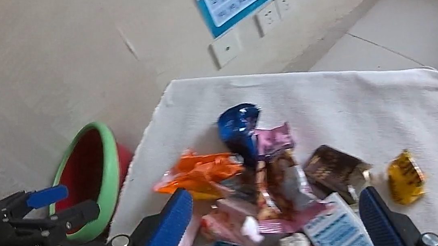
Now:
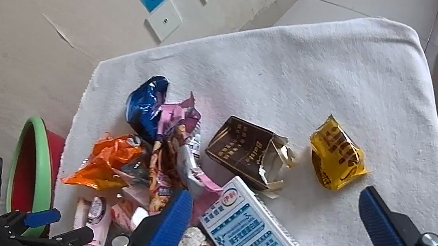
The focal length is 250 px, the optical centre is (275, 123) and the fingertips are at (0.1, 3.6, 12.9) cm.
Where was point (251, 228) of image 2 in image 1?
[347, 232]
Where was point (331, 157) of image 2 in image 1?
[403, 180]
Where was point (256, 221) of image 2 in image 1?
[351, 227]
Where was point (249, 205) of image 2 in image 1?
[346, 215]
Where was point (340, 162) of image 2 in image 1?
[409, 183]
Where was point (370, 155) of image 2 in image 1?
[426, 179]
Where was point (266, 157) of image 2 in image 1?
[352, 179]
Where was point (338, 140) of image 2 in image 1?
[409, 167]
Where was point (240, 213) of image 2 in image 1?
[338, 221]
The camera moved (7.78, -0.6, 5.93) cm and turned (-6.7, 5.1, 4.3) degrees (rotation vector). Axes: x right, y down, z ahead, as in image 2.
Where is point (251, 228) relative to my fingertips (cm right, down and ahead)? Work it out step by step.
In image 1: (347, 232)
Lens distortion: too large to triangulate
Depth ≈ 18.5 cm
Right of the camera ≈ -1.9 cm
Down from the camera ≈ 8.3 cm
From the fingertips = (right, down, depth) − fingertips = (-1.9, 8.3, 18.5) − (0.1, 3.6, 12.9) = (-2.0, 4.7, 5.6) cm
Between the fingers? no
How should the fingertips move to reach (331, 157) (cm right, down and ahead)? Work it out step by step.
In image 1: (403, 180)
Lens distortion: too large to triangulate
Depth ≈ 21.1 cm
Right of the camera = (x − centre x) × depth ÷ focal length = (331 − 275) × 21.1 ÷ 250 = 4.7 cm
Down from the camera = (y − centre y) × depth ÷ focal length = (157 − 123) × 21.1 ÷ 250 = 2.9 cm
From the fingertips = (right, down, depth) − fingertips = (4.7, 2.9, 21.1) − (0.1, 3.6, 12.9) = (4.6, -0.7, 8.2) cm
Between the fingers? no
